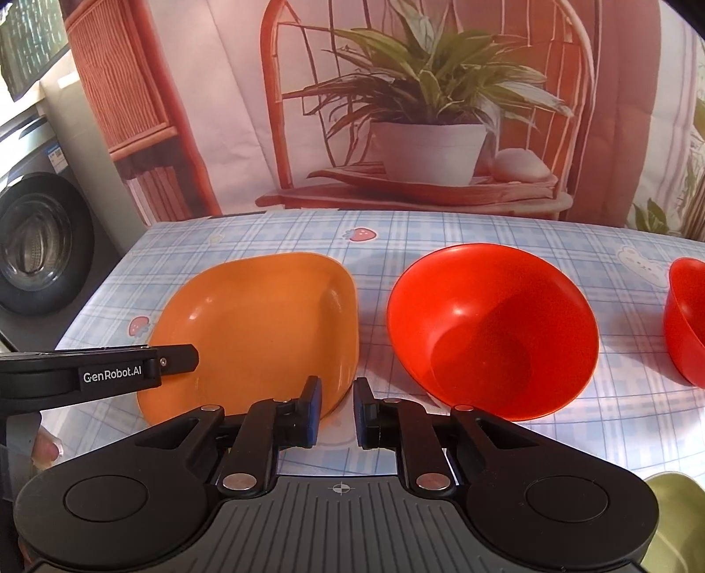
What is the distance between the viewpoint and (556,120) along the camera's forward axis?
0.958 feet

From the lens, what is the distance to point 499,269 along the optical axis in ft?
0.63

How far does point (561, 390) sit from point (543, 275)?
0.08 metres

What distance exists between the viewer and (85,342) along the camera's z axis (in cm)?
27.0

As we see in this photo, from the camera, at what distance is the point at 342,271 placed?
21.8 centimetres

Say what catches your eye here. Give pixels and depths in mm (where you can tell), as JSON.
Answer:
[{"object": "large red bowl", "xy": [493, 326], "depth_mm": 202}, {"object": "washing machine", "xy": [35, 247]}, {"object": "green plate", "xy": [674, 507]}]

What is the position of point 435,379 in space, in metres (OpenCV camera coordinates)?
(0.059, 0.043, 0.188)

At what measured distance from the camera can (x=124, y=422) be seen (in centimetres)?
20.1

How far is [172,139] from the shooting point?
40.3cm

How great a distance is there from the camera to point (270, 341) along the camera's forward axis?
0.680 feet

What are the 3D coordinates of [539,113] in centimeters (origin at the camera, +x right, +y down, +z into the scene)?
(24.5, -23.5, 29.3)

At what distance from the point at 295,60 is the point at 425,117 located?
0.17m

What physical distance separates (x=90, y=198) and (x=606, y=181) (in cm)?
152.3

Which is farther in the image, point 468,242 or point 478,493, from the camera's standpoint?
point 468,242

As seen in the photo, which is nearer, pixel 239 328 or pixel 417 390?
pixel 417 390

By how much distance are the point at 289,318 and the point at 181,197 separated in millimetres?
389

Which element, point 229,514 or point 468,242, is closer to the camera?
point 229,514

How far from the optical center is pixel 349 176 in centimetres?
42.3
